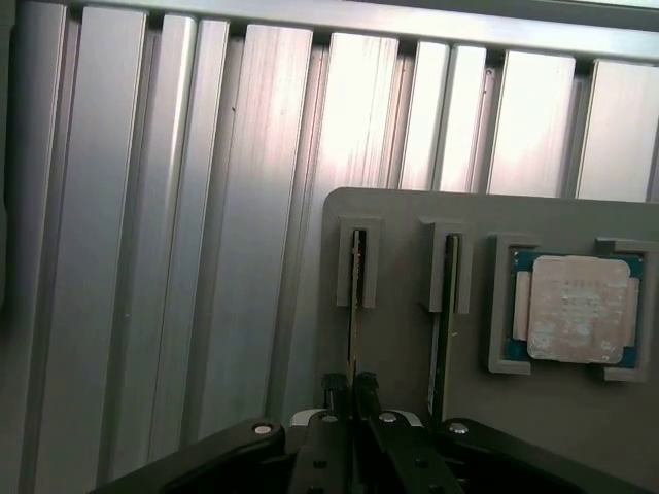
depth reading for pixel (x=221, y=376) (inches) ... 8
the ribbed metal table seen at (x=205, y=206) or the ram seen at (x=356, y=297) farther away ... ribbed metal table
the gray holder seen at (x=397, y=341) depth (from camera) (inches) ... 7
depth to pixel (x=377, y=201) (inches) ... 7
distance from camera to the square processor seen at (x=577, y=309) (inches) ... 6
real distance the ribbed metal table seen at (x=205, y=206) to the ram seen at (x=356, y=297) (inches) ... 3
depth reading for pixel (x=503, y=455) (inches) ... 3
